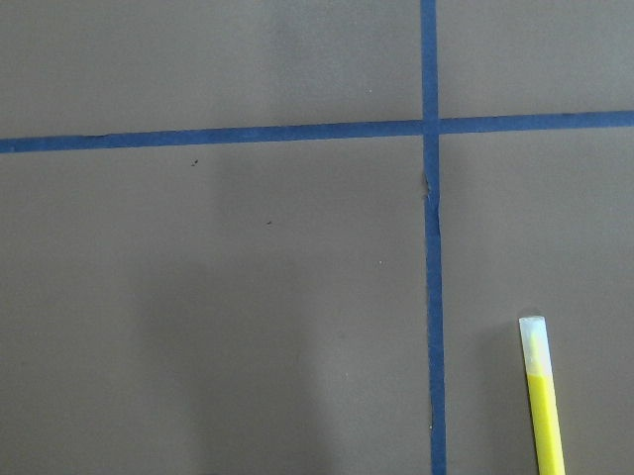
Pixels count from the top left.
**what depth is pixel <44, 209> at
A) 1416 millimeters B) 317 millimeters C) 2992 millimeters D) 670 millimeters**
B

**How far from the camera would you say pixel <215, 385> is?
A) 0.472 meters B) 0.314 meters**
B

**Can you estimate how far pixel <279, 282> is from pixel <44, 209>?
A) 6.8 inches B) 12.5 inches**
A

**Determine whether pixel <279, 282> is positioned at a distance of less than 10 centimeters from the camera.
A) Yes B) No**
B

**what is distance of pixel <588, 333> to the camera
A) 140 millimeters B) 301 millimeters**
B

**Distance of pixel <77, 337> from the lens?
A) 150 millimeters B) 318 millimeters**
B

